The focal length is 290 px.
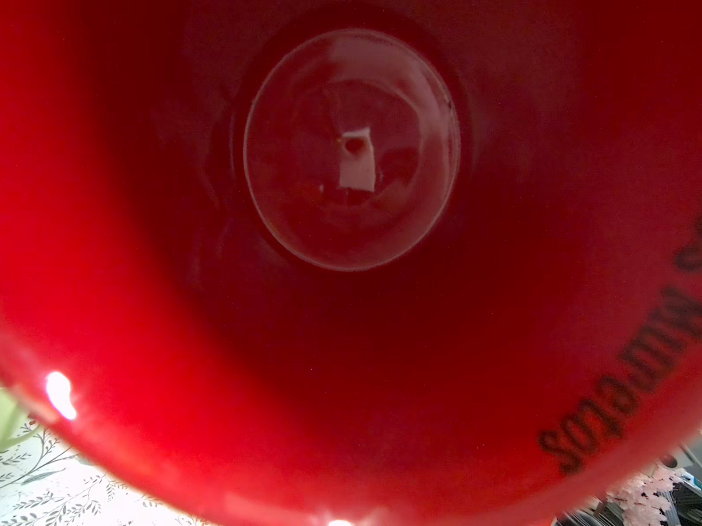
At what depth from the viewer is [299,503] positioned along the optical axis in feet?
0.198

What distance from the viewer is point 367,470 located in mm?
68

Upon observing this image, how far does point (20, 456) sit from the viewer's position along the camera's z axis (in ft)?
1.178

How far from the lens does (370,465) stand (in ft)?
0.226

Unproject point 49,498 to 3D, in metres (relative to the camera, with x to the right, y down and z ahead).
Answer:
(-0.371, 0.271, 0.337)

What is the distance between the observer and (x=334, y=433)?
0.252 ft

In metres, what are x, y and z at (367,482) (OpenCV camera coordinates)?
(0.003, 0.045, 0.065)

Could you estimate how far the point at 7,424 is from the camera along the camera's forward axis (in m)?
0.334

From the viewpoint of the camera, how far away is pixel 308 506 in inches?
2.38

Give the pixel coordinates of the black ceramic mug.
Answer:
[321,342]

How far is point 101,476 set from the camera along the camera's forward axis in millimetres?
387
